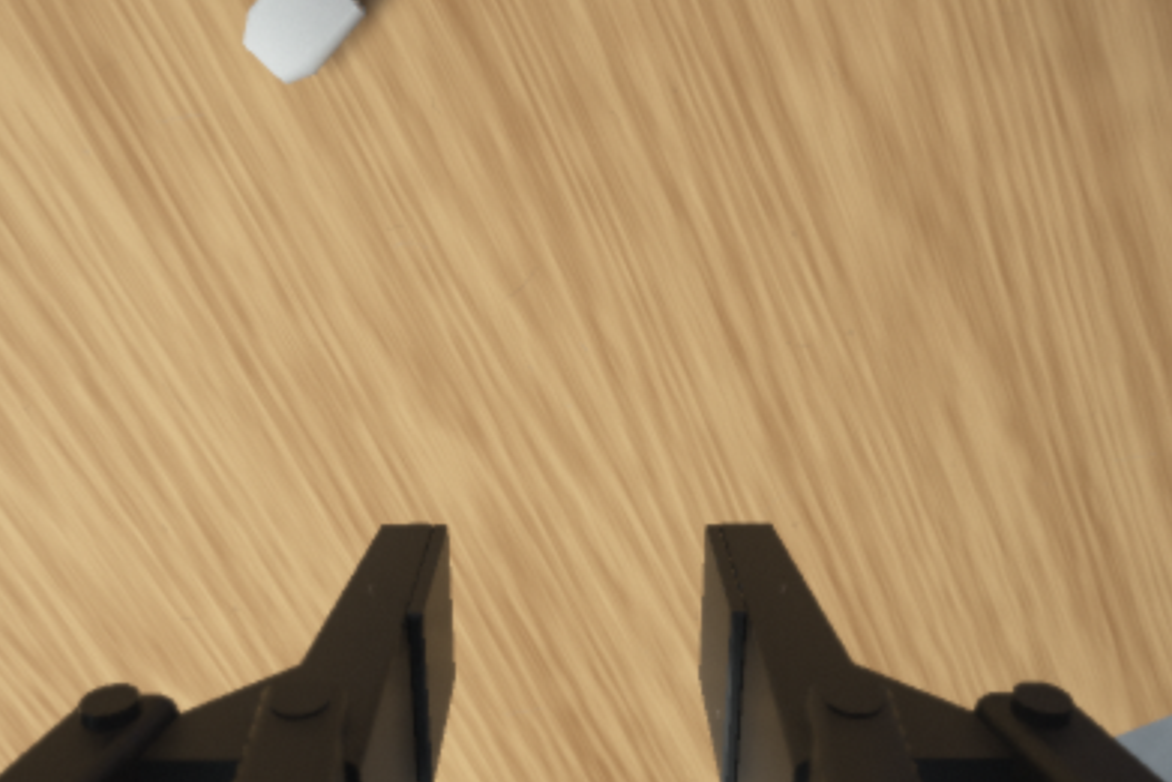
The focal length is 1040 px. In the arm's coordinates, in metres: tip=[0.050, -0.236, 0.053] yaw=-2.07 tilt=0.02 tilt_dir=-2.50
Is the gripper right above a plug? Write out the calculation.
Plug: at (313, 4)
Going straight down, the gripper lands at: (567, 325)
Error right in the image ~ -0.055 m
Error up in the image ~ 0.074 m
Image right, in the arm's axes = (cos(yaw), sin(yaw)) = (cos(-2.07), sin(-2.07)) = (-0.479, -0.878)
Image up, in the arm's axes = (-sin(yaw), cos(yaw)) = (0.878, -0.479)
Move = error right * image right + error up * image up = -0.055 * (-0.479, -0.878) + 0.074 * (0.878, -0.479) = (0.091, 0.013) m
New position = tip + move = (0.050, -0.236) + (0.091, 0.013) = (0.141, -0.223) m
Distance to move = sqrt(0.091**2 + 0.013**2) = 0.092 m
Lined up (within 0.02 m)? 0.092 >= 0.02, so no
